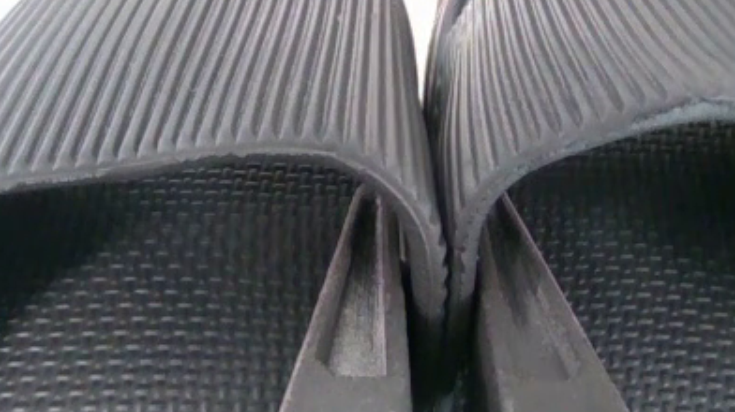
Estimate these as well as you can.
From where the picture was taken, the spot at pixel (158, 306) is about 11 cm away.
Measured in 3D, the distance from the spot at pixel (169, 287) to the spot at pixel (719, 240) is 11 cm.
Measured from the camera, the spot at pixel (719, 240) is 12 cm away.
